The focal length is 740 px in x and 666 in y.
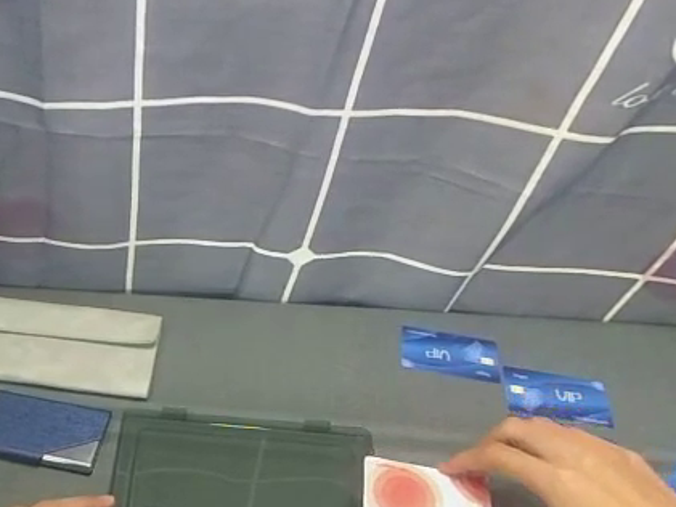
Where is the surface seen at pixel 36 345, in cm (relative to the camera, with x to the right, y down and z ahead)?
(-25.7, 8.8, 60.0)

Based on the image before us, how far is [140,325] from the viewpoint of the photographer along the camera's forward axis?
634 mm

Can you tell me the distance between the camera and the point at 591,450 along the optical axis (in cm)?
50.8

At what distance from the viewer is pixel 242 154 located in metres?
0.595

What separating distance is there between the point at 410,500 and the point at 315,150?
11.50 inches

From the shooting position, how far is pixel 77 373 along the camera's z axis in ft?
1.939

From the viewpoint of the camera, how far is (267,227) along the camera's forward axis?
26.08 inches

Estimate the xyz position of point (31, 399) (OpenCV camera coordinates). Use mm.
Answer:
(-245, 131, 558)

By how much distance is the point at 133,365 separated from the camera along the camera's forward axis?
61.1 centimetres

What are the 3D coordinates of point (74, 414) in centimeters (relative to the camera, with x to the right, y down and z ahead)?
(-20.7, 14.3, 55.7)

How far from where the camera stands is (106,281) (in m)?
0.685

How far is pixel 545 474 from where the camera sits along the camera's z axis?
0.484 m

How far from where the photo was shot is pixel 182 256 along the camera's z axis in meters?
0.689
